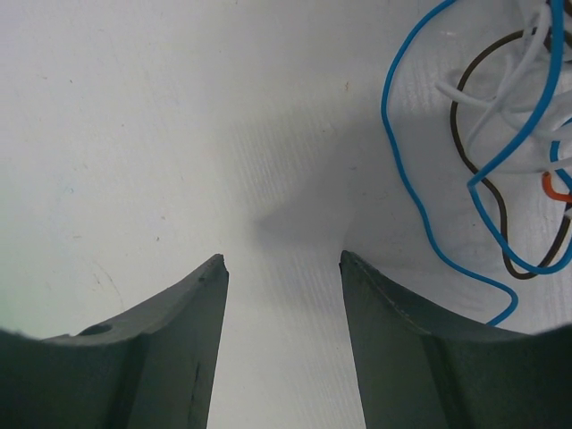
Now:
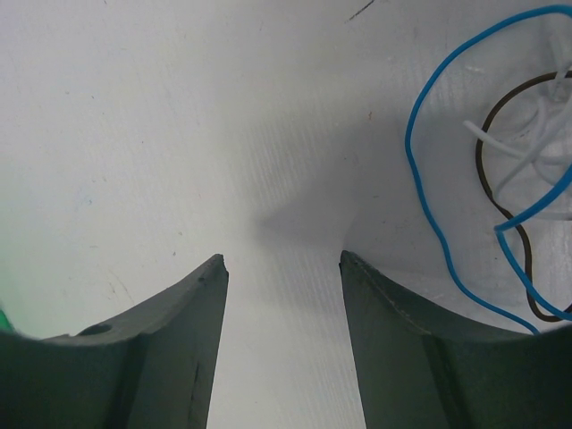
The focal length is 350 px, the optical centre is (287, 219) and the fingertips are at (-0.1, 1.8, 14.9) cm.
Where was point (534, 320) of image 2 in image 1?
[511, 280]
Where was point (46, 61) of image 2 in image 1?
[22, 45]
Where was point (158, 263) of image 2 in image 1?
[142, 250]
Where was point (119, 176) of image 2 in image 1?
[100, 162]
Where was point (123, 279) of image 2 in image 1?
[108, 269]
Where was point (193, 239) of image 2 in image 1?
[177, 223]
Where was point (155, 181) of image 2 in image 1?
[137, 166]
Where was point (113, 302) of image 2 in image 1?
[97, 293]
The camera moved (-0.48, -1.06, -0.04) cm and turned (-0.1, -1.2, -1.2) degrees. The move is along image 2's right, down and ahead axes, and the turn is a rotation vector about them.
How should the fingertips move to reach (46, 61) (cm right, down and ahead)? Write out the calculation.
Match in image 1: (22, 45)
Lens distortion: small
Without the rotation = (22, 45) rotated by (0.1, 1.2, 1.2) degrees = (37, 42)
Disparity in y = 42 - 61 = -19 px
Pixels from centre = 42 - 219 = -177 px
Depth = (focal length * move down - pixels from centre * move ahead) / disparity = (350 * (-1.06) - (-177) * (-0.04)) / (-19) = (-371 - 7.08) / (-19) = -378.08 / (-19) = 19.9 cm
Right of the camera ~ -13.8 cm
Down from the camera ~ -9.1 cm
Offset = (right, down, depth) - fingertips = (-13.8, -9.1, 19.9) - (-0.1, 1.8, 14.9) = (-13.7, -10.9, 5.0) cm
Between the fingers? no
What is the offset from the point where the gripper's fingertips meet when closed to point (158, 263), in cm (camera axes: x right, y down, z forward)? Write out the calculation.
Match in image 1: (142, 250)
Lens distortion: small
Without the rotation = (142, 250) rotated by (0.1, 1.2, 1.2) degrees = (150, 246)
Disparity in y = 246 - 263 = -17 px
Pixels from centre = 246 - 219 = 27 px
Depth = (focal length * move down - pixels from centre * move ahead) / disparity = (350 * (-1.06) - 27 * (-0.04)) / (-17) = (-371 - (-1.08)) / (-17) = -369.92 / (-17) = 21.8 cm
Right of the camera = (x - centre x) * depth / focal length = (158 - 287) * 21.8 / 350 = -8.0 cm
Down from the camera = (y - centre y) * depth / focal length = (263 - 219) * 21.8 / 350 = 2.7 cm
Offset = (right, down, depth) - fingertips = (-8.0, 2.7, 21.8) - (-0.1, 1.8, 14.9) = (-7.9, 0.9, 6.9) cm
Between the fingers? no
